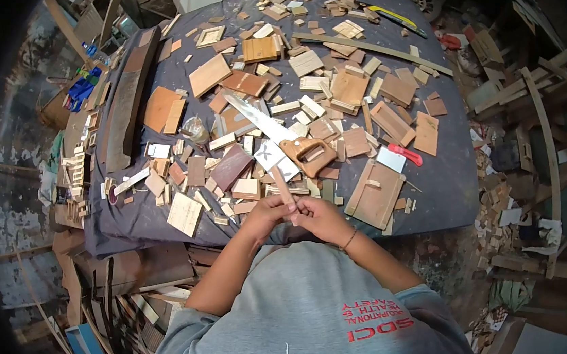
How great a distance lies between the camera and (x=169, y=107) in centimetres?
71.2

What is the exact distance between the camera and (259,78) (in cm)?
65.0

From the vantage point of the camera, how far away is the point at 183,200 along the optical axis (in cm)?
62.5

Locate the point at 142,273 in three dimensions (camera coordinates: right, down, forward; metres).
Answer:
(-0.919, 0.590, 1.011)

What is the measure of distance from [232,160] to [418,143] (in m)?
0.584

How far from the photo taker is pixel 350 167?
0.601m

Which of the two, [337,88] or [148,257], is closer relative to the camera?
[337,88]

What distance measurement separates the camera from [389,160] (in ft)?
1.891

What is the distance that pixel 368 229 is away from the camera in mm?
577

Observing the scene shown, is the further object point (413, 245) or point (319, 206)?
point (413, 245)

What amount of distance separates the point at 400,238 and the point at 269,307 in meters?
1.288

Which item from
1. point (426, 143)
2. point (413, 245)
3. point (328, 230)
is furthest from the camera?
point (413, 245)

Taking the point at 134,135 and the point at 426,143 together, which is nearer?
the point at 426,143

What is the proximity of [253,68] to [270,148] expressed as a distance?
12.38 inches

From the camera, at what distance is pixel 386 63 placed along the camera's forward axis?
634mm

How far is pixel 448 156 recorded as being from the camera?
0.561 metres

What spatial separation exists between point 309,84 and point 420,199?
0.517 meters

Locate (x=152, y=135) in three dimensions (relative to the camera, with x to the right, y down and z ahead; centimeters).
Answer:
(-51.4, -16.9, 69.4)

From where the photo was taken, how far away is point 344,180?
59.8 cm

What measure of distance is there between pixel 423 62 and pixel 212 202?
94.1 cm

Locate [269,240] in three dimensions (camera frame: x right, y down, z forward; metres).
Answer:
(-0.042, 0.186, 0.597)

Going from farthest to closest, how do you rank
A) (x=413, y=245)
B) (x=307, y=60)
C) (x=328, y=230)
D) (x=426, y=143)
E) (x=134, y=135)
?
1. (x=413, y=245)
2. (x=134, y=135)
3. (x=307, y=60)
4. (x=426, y=143)
5. (x=328, y=230)

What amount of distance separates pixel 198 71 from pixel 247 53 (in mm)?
213
